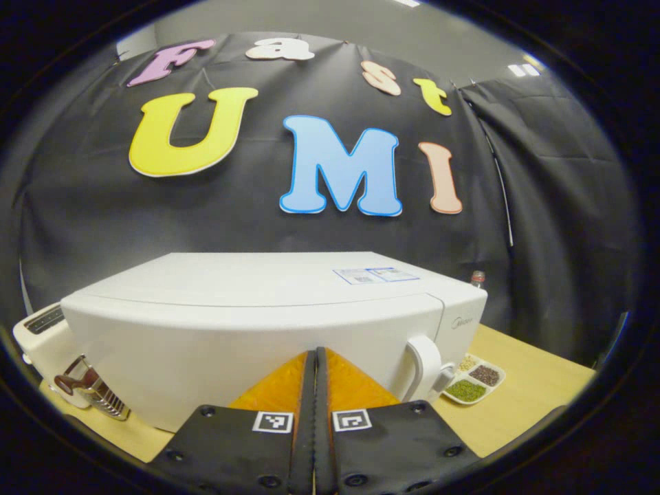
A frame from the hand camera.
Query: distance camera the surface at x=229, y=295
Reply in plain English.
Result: Looking through the camera, the surface at x=229, y=295 is about 164 mm away.
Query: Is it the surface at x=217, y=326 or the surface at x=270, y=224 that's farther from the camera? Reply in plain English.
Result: Between the surface at x=270, y=224 and the surface at x=217, y=326, the one that lies farther from the camera is the surface at x=270, y=224.
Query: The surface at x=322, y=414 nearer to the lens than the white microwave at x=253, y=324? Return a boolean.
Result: true
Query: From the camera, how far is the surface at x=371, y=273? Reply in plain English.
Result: In camera coordinates, the surface at x=371, y=273 has a depth of 265 mm.
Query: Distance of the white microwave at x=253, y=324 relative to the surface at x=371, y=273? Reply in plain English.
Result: Measured point to point, the surface at x=371, y=273 and the white microwave at x=253, y=324 are 173 mm apart.
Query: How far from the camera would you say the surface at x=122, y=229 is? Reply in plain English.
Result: Measured from the camera, the surface at x=122, y=229 is 344 mm away.
